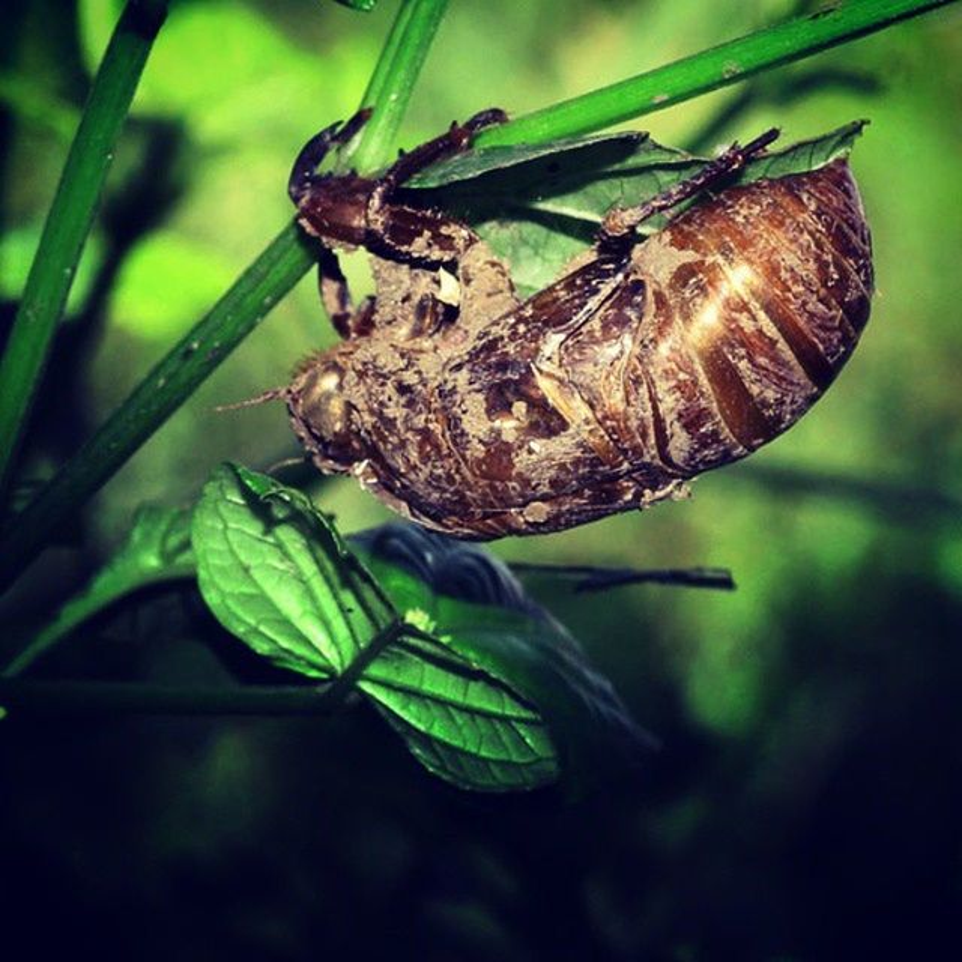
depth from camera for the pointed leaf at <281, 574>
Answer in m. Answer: 0.089 meters.
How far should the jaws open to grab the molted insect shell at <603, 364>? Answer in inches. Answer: 0.5 inches.
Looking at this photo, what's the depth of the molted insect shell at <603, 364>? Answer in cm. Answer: 8.9 centimeters.
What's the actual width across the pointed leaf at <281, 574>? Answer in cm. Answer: 0.7 centimeters.
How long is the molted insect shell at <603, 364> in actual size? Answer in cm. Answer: 3.0 centimeters.
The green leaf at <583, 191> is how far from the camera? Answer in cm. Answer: 8.8 centimeters.
